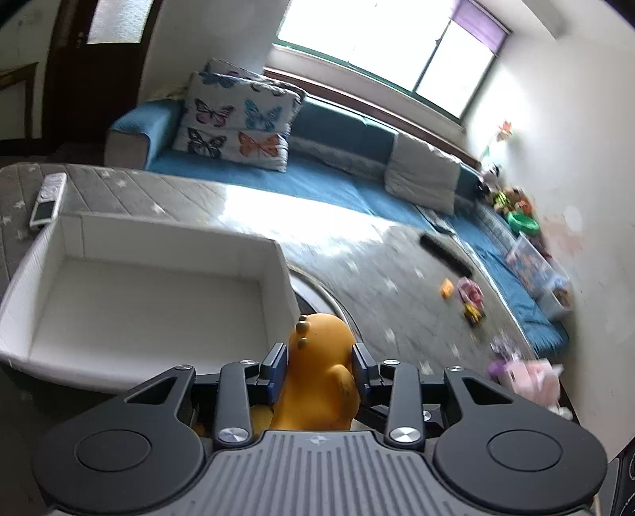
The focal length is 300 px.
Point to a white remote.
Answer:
[48, 198]

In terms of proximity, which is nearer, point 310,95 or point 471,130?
point 310,95

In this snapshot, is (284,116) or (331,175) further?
(331,175)

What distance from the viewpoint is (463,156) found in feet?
7.623

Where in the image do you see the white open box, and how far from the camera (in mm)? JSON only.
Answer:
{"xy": [171, 234], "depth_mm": 316}

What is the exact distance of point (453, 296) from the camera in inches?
21.78

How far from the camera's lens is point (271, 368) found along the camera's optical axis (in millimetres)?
109

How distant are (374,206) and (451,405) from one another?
1611mm

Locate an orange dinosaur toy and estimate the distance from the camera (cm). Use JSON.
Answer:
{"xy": [322, 377], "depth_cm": 12.7}

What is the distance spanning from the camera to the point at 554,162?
1.601 meters

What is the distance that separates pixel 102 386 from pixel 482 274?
31.17 inches

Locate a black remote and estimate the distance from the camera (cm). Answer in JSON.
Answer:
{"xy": [445, 254], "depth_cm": 66.2}

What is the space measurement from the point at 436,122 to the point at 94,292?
2983 mm

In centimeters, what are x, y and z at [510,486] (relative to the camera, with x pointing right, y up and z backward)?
(3.8, -4.1, -3.8)

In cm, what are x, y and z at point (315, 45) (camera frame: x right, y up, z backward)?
(-3.8, 198.6, -193.1)

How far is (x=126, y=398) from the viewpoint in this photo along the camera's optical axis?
6.6 centimetres

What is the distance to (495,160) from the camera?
215.9cm

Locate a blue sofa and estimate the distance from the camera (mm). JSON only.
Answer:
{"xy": [337, 131], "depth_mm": 1721}

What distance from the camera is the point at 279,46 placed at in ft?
5.885

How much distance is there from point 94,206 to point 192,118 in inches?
46.96

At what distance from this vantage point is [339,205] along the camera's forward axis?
1.433 metres
